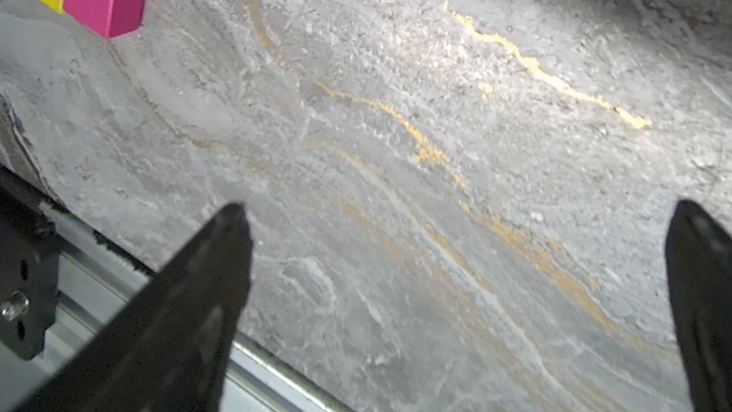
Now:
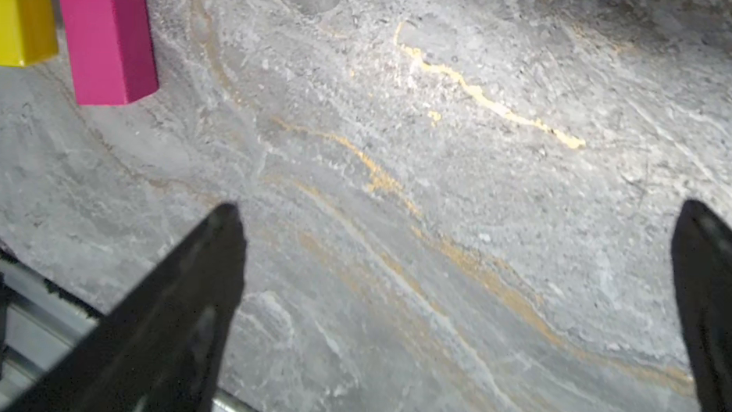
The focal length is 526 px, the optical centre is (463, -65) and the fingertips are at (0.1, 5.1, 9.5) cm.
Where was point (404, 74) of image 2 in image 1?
[454, 43]
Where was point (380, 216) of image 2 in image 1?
[426, 188]
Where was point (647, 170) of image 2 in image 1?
[721, 155]
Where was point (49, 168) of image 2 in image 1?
[96, 124]
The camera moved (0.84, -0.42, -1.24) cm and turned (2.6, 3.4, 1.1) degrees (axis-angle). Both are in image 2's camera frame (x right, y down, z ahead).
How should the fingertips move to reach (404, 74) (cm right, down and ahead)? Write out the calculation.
Match in image 1: (454, 43)
Lens distortion: small
Without the rotation = (454, 43) rotated by (-2.6, -3.4, -1.1) degrees = (425, 69)
Parallax in x = 425 − 404 = 21 px
Pixels from centre = 425 − 463 = -38 px
Depth = (focal length × move right − pixels from centre × move ahead) / parallax = (526 × 0.84 − (-38) × (-1.24)) / 21 = (441.84 − 47.12) / 21 = 394.72 / 21 = 18.8 cm
Right of the camera ≈ -2.1 cm
Down from the camera ≈ 4.6 cm
Offset = (right, down, depth) − fingertips = (-2.1, 4.6, 18.8) − (0.1, 5.1, 9.5) = (-2.2, -0.5, 9.3) cm
Would closing now pinch that exact spot? no
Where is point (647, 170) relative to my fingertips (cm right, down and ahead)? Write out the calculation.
Match in image 1: (721, 155)
Lens distortion: small
Without the rotation = (721, 155) rotated by (-2.6, -3.4, -1.1) degrees = (692, 172)
Parallax in x = 692 − 647 = 45 px
Pixels from centre = 692 − 463 = 229 px
Depth = (focal length × move right − pixels from centre × move ahead) / parallax = (526 × 0.84 − 229 × (-1.24)) / 45 = (441.84 − (-283.96)) / 45 = 725.8 / 45 = 16.1 cm
Right of the camera ≈ 5.7 cm
Down from the camera ≈ 6.7 cm
Offset = (right, down, depth) − fingertips = (5.7, 6.7, 16.1) − (0.1, 5.1, 9.5) = (5.6, 1.6, 6.6) cm
Would closing now pinch that exact spot? no
